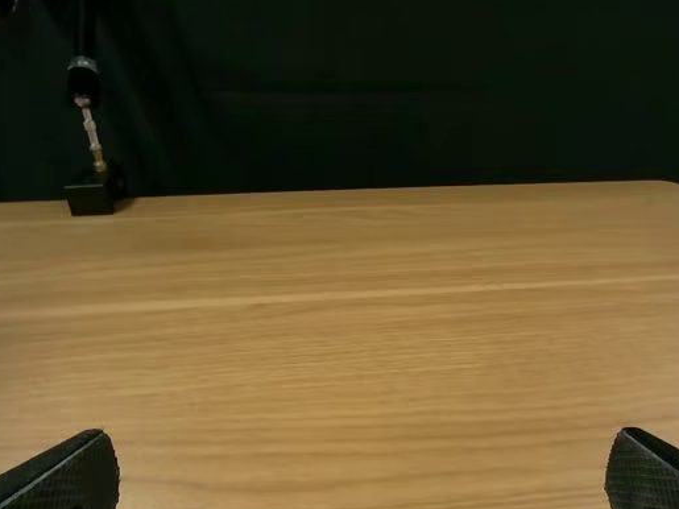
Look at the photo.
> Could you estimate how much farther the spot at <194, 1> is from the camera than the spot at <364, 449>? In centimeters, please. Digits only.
32.5
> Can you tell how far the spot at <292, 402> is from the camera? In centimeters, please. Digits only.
31.7
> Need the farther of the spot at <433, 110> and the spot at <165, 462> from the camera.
spot at <433, 110>
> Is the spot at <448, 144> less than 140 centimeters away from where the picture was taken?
yes
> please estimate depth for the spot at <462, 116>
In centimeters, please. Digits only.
69.1
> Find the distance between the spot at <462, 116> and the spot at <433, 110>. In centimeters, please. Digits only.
4.2
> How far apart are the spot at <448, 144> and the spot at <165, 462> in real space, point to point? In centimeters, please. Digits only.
56.2
